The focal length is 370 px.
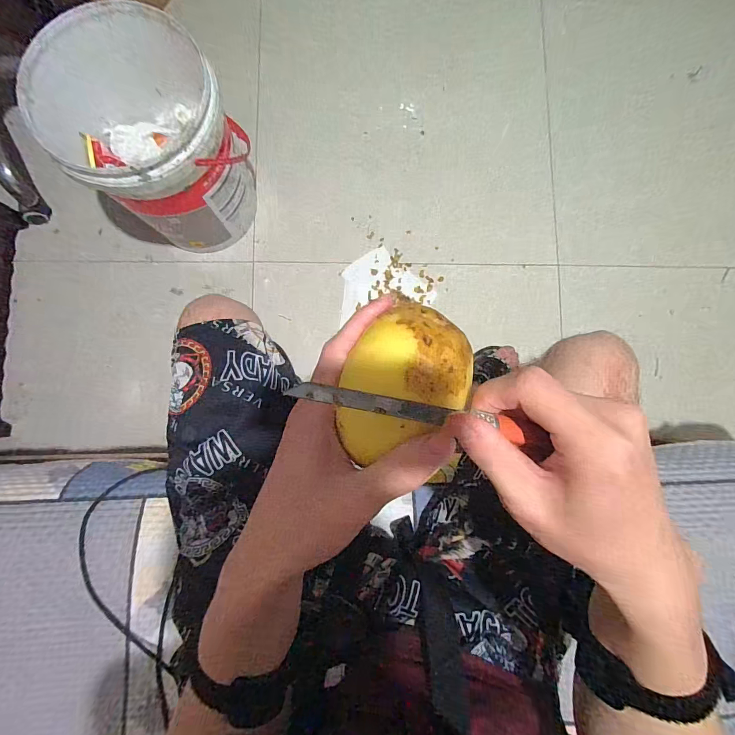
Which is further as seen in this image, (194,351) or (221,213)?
(221,213)

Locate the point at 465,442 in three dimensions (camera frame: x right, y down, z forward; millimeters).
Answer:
(46, 35, 179)

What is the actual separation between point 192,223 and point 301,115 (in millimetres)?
467

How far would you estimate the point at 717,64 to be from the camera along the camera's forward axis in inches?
40.60

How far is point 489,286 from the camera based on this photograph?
99.8cm

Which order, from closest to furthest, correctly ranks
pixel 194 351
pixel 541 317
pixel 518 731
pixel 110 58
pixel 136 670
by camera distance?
1. pixel 518 731
2. pixel 194 351
3. pixel 136 670
4. pixel 110 58
5. pixel 541 317

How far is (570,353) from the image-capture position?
451 mm

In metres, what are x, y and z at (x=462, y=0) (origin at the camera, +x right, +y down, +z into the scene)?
(0.259, -1.000, 0.998)

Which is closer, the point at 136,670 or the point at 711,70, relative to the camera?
the point at 136,670

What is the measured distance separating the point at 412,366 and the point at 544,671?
1.161ft

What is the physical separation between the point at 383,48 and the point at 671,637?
1.323 metres

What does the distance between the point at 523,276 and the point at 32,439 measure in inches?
54.75

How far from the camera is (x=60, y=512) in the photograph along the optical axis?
50.6 centimetres

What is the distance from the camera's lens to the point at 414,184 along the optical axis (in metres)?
1.007

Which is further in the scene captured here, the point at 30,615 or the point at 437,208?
the point at 437,208

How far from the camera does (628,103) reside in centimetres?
114.5

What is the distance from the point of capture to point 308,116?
3.287 ft

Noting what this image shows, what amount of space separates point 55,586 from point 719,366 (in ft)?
5.078

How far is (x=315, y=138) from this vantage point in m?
1.007

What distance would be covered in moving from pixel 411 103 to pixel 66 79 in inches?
31.52

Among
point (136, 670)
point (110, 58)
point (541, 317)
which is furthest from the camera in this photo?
point (541, 317)

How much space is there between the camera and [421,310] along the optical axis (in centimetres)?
21.2

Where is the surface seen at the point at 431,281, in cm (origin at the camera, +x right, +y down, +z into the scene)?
(17.0, -23.0, 99.1)
